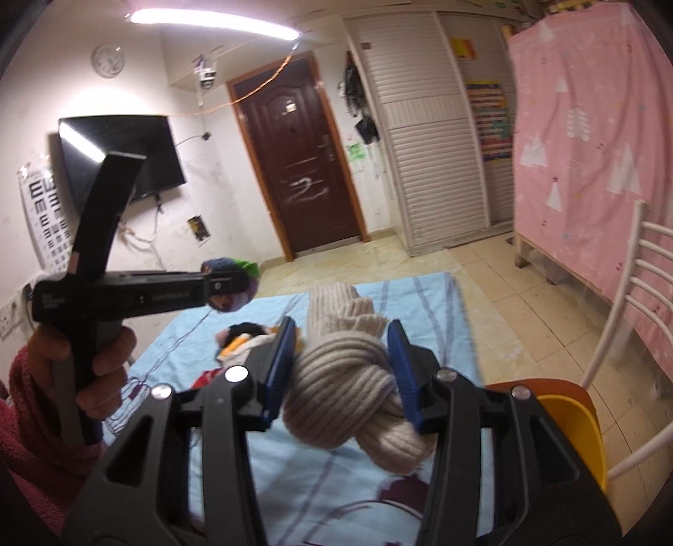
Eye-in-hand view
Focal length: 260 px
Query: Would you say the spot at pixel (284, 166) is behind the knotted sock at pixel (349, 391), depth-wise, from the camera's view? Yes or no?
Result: Yes
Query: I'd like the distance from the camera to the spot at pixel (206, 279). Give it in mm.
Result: 161 millimetres
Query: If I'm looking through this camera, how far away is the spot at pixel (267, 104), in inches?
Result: 83.2 inches
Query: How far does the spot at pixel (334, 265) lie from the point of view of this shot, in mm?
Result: 2362 millimetres
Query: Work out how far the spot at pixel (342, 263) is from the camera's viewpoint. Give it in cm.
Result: 233.2 centimetres
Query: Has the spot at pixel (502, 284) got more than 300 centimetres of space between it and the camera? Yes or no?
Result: No
